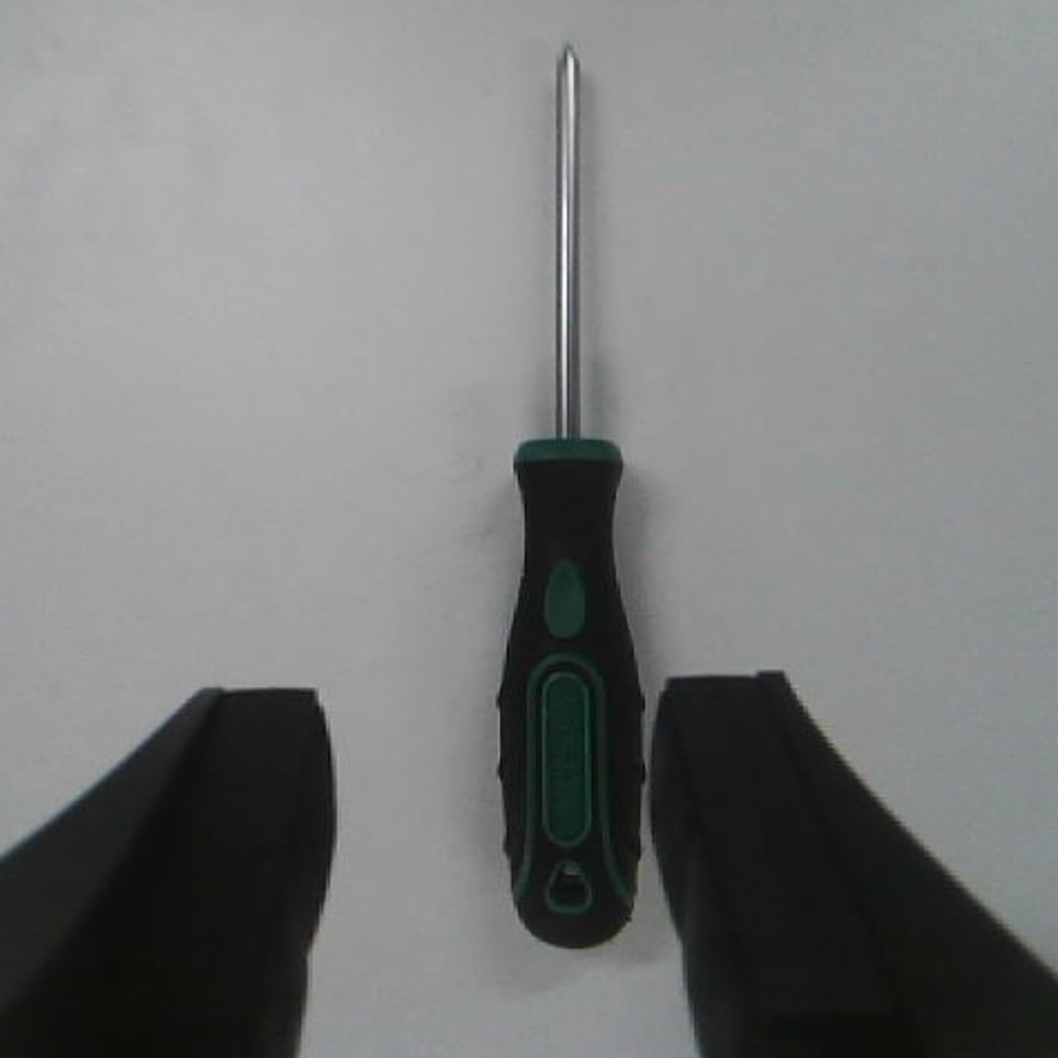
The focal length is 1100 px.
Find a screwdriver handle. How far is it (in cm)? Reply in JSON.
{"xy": [570, 699], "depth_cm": 23.6}
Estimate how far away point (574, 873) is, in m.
0.231
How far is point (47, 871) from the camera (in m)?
0.077
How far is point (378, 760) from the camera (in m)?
0.275
